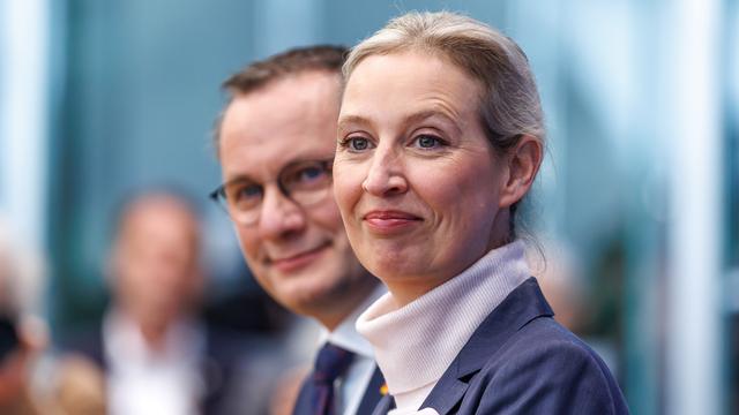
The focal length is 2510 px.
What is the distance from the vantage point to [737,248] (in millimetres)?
9050

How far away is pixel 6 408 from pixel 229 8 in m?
6.48

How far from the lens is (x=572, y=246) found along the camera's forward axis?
41.4 feet

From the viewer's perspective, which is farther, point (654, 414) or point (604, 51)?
point (604, 51)

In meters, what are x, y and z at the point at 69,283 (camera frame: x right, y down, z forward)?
(-1.52, 0.38, 12.76)

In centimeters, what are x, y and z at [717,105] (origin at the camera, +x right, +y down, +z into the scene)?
(129, -38, 929)

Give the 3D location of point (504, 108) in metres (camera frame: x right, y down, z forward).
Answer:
(0.17, -0.13, 3.19)

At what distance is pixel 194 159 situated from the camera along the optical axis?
1285 centimetres

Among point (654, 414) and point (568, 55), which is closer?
point (654, 414)

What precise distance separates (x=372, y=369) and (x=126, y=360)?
4964mm

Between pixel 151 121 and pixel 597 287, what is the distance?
282 centimetres

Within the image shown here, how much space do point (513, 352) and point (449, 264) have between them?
203 millimetres

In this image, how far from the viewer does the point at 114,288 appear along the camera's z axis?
9.85 meters

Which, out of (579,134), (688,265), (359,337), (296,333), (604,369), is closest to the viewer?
(604,369)

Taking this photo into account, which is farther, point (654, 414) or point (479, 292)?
point (654, 414)

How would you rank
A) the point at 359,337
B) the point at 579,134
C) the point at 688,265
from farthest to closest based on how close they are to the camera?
1. the point at 579,134
2. the point at 688,265
3. the point at 359,337

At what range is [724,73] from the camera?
29.7 feet

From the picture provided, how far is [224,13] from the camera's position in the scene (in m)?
13.2

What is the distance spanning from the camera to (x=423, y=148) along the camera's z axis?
3.15m

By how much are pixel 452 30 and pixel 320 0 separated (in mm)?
9928

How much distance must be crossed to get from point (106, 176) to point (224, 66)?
850 millimetres

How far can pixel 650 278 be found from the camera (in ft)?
34.2

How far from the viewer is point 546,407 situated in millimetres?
2842
